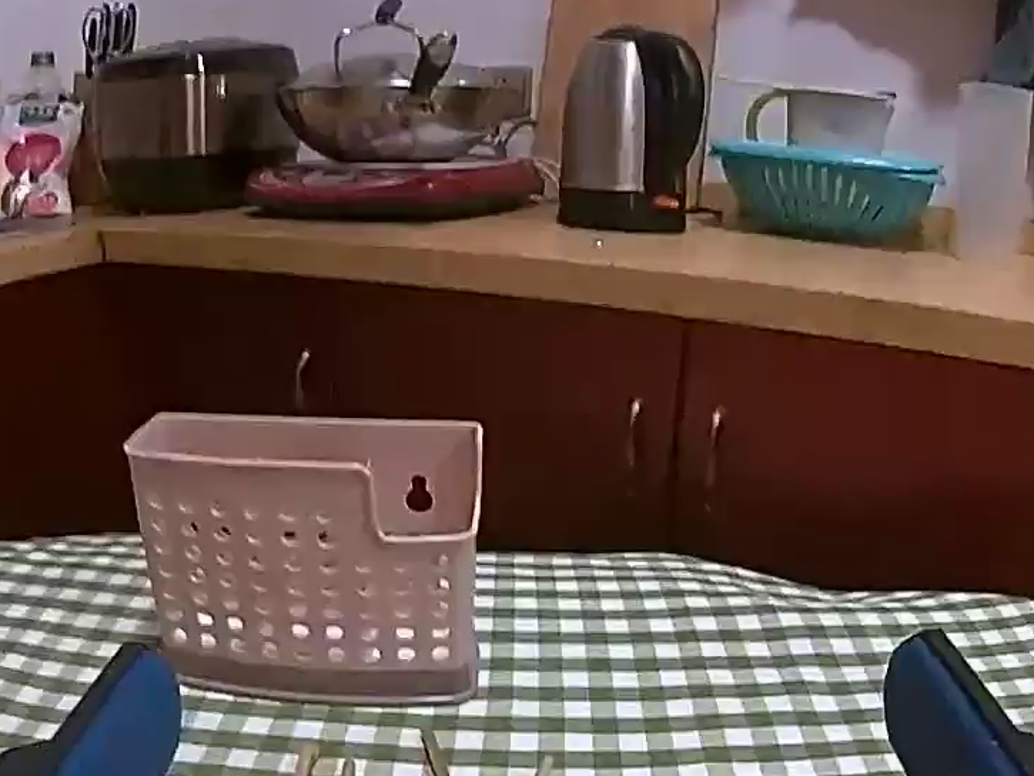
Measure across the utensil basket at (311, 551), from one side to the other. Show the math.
Real size ≈ 15.8 cm
Edges: (296, 700), (305, 418)
Size in the image = √((305 − 296)² + (700 − 418)²) = 282 px
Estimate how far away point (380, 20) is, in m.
0.943
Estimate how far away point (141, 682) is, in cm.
9.9
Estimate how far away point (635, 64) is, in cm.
89.8
